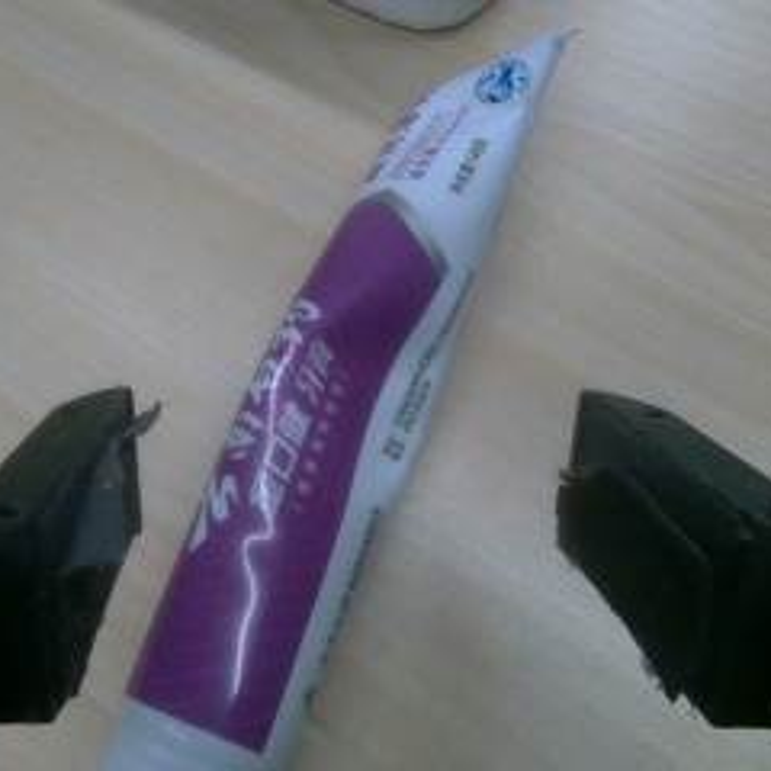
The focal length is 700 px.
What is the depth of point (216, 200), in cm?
18.8
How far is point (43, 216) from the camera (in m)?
0.188
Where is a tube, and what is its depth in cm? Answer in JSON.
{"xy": [338, 448], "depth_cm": 13.2}
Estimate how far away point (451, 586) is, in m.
0.144
